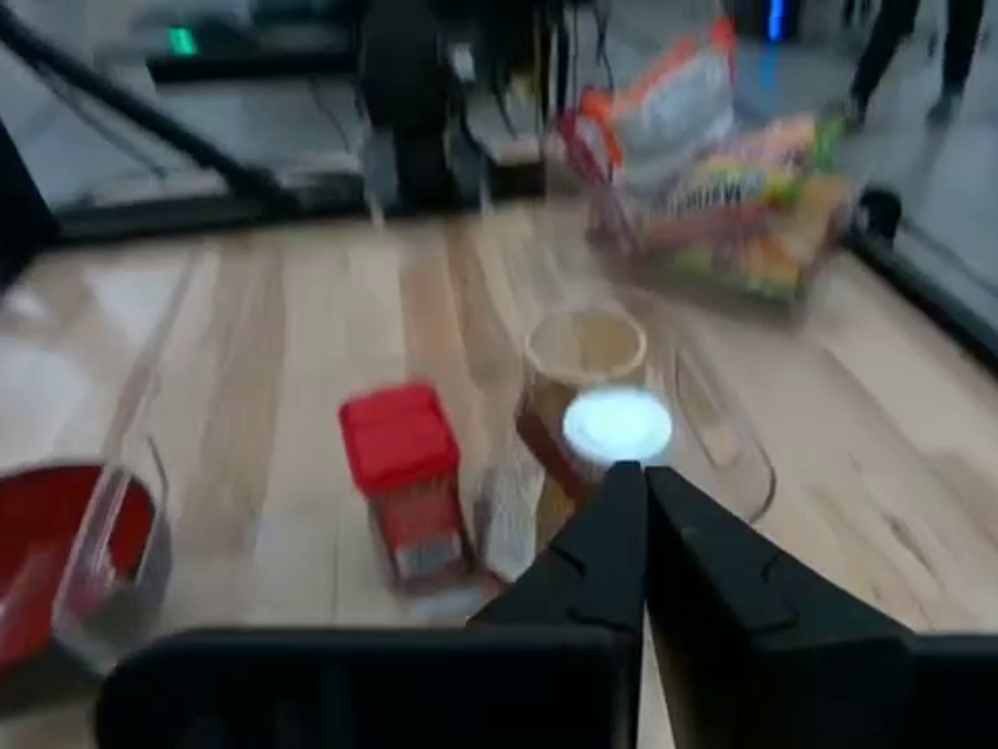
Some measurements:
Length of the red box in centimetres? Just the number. 9.8
